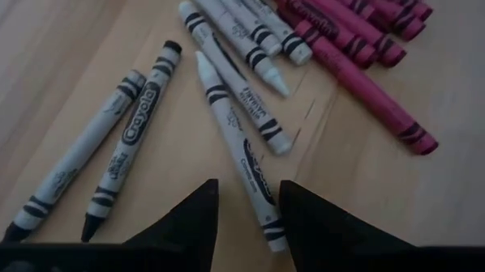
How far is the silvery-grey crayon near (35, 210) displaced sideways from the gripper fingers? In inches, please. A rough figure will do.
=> About 3 in to the left.
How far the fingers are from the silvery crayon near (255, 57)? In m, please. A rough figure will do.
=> Distance is 0.06 m.
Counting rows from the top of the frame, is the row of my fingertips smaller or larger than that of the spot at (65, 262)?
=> The row number is smaller for the fingertips.
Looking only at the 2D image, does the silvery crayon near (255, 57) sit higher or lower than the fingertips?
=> In the 2D image, the silvery crayon near (255, 57) appears higher than the fingertips.
